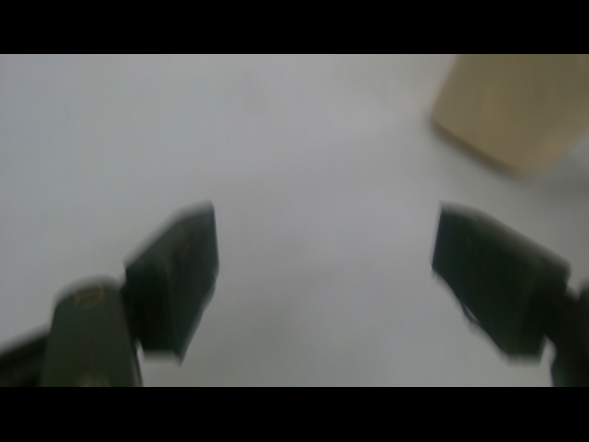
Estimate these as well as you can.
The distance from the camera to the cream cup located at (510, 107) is seventeen centimetres.
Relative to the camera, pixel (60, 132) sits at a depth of nineteen centimetres.
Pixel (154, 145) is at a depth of eighteen centimetres.
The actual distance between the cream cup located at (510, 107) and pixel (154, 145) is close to twenty-one centimetres.
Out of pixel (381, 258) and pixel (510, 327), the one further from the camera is pixel (381, 258).
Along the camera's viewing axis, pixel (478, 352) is thirteen centimetres out.
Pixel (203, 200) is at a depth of seventeen centimetres.
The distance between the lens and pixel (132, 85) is twenty-two centimetres.
